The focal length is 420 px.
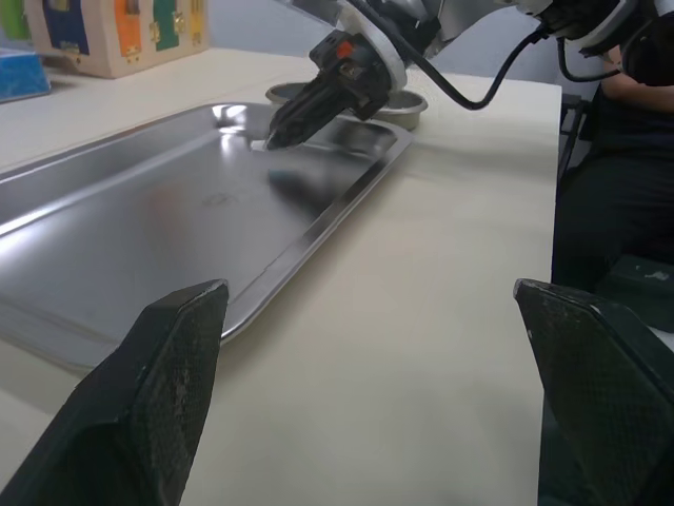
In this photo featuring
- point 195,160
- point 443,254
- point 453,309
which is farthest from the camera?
point 195,160

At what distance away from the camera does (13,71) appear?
1.552 feet

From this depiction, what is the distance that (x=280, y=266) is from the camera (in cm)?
18.2

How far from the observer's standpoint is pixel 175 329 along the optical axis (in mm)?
70

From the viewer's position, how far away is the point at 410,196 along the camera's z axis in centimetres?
28.7

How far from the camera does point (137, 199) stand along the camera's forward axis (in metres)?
0.273

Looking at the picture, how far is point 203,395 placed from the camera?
3.32 inches

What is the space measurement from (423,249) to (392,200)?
60 millimetres

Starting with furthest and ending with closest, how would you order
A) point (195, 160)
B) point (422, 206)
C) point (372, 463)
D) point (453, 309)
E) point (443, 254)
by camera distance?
1. point (195, 160)
2. point (422, 206)
3. point (443, 254)
4. point (453, 309)
5. point (372, 463)

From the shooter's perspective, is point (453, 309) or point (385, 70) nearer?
point (453, 309)

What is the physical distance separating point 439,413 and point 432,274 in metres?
0.084

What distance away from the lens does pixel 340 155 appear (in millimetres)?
349

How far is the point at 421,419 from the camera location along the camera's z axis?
14.2 cm

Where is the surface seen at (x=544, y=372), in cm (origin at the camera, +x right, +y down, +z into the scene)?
(4.4, 2.6, 8.9)

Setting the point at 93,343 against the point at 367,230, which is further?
the point at 367,230

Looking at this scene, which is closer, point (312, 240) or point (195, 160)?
point (312, 240)

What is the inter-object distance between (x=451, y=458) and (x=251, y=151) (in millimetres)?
292

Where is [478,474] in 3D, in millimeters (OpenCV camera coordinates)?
(42, 68, 126)

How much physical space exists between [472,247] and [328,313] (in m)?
0.101

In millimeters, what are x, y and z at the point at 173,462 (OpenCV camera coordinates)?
(-27, 34, 67)

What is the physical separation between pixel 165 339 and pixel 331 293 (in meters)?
0.132

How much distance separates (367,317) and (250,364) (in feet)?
0.179

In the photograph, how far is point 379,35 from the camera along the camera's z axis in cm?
28.0
